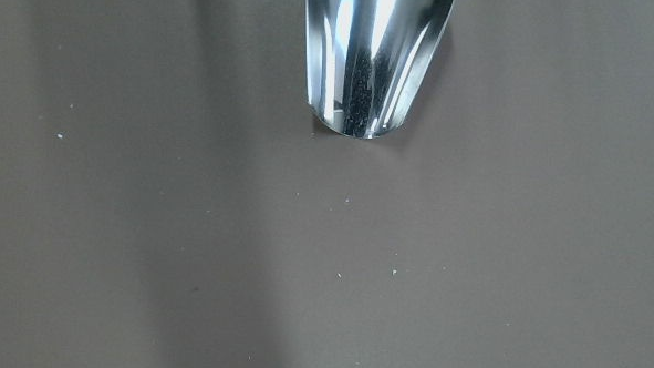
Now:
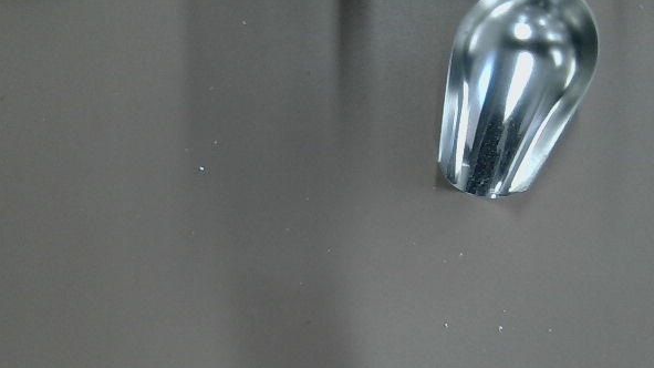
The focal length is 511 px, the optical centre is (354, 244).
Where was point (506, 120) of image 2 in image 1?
[374, 54]
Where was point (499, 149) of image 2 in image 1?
[373, 85]
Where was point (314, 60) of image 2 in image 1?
[169, 7]
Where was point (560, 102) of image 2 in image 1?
[427, 28]
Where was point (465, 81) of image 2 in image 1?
[325, 15]
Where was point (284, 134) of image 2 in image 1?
[146, 90]
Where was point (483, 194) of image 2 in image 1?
[361, 135]
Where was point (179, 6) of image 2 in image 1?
out of view
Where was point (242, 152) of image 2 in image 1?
[102, 114]
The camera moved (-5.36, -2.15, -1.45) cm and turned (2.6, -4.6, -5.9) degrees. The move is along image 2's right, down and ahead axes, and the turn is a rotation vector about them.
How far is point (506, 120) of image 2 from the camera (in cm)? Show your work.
Same point in image 1: (374, 54)
Lens distortion: small
Without the rotation = (374, 54) rotated by (-2.6, 4.6, 5.9) degrees = (433, 84)
Parallax in x = 433 - 506 = -73 px
Pixels from centre = 433 - 354 = 79 px
Depth = (focal length * move right - pixels from centre * move ahead) / parallax = (511 * (-5.36) - 79 * (-1.45)) / (-73) = (-2738.96 - (-114.55)) / (-73) = -2624.41 / (-73) = 36.0 cm
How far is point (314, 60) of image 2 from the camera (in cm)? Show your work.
Same point in image 1: (169, 7)
Lens distortion: small
Without the rotation = (169, 7) rotated by (-2.6, 4.6, 5.9) degrees = (240, 25)
Parallax in x = 240 - 314 = -74 px
Pixels from centre = 240 - 354 = -114 px
Depth = (focal length * move right - pixels from centre * move ahead) / parallax = (511 * (-5.36) - (-114) * (-1.45)) / (-74) = (-2738.96 - 165.3) / (-74) = -2904.26 / (-74) = 39.2 cm
